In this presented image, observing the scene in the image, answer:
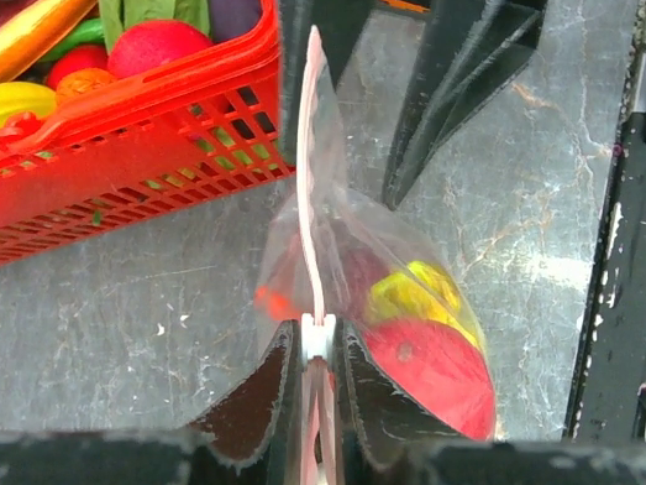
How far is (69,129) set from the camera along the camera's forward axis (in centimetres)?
26.6

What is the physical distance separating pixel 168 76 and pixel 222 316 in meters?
0.27

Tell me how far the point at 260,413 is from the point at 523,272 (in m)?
0.39

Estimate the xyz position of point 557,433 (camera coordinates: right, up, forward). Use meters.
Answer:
(0.180, -0.147, 0.401)

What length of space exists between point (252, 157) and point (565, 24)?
29.5 centimetres

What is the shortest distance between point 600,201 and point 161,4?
0.36 m

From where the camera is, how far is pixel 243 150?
0.39 meters

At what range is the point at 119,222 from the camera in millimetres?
476

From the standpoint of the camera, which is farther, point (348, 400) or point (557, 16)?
point (557, 16)

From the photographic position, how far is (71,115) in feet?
0.84

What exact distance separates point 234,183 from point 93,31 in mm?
160

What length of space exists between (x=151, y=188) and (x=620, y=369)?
38.5 cm

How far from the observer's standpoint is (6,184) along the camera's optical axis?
338 mm

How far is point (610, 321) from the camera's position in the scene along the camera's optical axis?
408 mm

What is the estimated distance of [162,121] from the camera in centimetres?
30.8

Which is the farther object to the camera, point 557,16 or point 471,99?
point 557,16

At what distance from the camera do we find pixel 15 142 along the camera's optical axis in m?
0.26

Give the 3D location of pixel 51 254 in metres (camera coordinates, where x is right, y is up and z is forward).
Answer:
(-0.269, -0.012, 0.528)

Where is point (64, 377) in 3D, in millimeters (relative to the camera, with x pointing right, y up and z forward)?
(-244, -128, 499)

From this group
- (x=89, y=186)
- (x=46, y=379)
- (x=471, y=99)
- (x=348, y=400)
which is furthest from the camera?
(x=46, y=379)

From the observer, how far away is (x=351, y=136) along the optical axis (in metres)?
0.48

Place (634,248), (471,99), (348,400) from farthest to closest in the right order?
(634,248) > (471,99) > (348,400)

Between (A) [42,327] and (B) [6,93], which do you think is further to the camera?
(A) [42,327]
